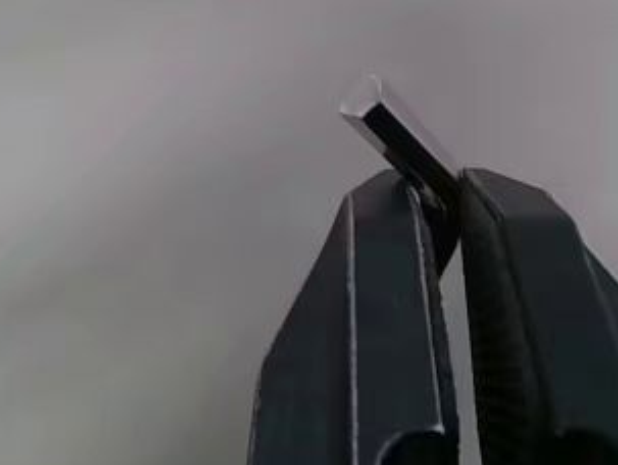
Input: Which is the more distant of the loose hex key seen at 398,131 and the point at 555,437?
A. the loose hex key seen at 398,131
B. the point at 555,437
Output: A. the loose hex key seen at 398,131
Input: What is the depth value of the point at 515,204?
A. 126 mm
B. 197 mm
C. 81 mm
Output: C. 81 mm
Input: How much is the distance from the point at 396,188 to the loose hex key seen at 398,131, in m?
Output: 0.007 m
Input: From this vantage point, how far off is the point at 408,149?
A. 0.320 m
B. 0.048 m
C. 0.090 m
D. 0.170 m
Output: C. 0.090 m
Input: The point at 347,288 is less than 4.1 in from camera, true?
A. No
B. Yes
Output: B. Yes
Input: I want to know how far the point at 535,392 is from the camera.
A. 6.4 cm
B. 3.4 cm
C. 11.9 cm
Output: A. 6.4 cm
